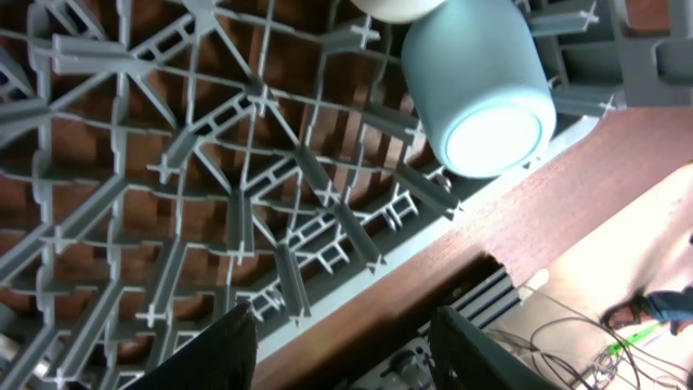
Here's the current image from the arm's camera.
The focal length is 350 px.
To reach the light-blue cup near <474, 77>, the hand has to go right.
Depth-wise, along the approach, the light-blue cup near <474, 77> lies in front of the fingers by 10 cm.
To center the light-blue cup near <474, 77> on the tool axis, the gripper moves 6 cm right and 5 cm up.
